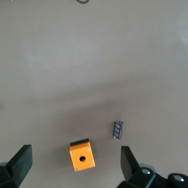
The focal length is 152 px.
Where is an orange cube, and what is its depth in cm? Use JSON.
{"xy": [81, 156], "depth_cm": 50.8}
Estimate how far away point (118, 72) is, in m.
0.538
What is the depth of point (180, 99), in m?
0.575
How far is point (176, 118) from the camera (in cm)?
58.7
